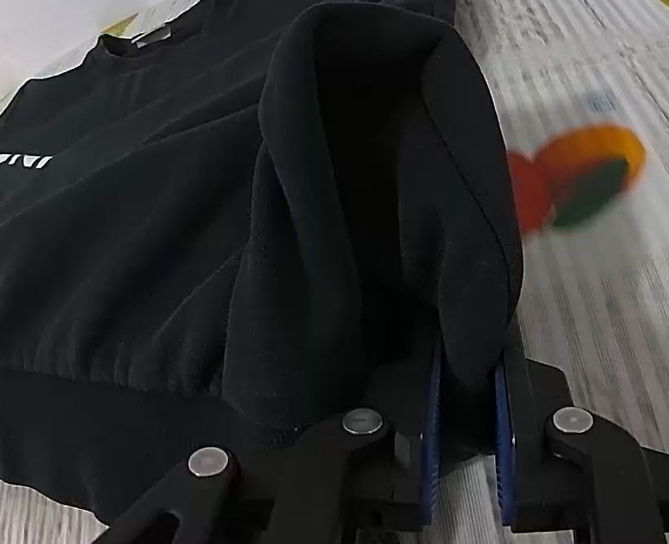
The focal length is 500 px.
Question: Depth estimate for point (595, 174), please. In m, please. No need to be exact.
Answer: About 0.17 meters from the camera.

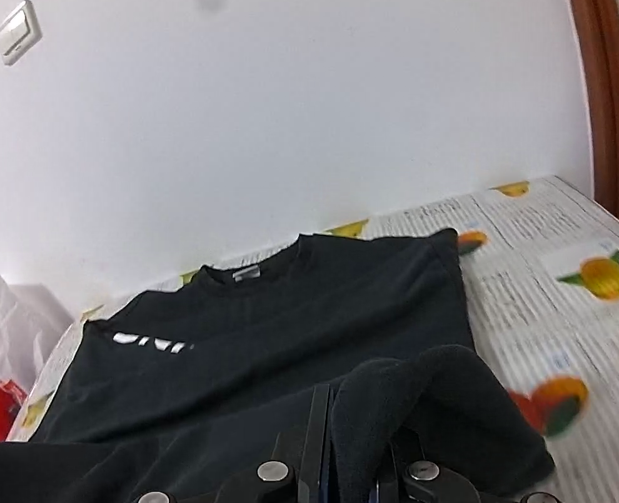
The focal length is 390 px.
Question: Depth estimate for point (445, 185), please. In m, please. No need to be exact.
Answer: About 0.53 meters from the camera.

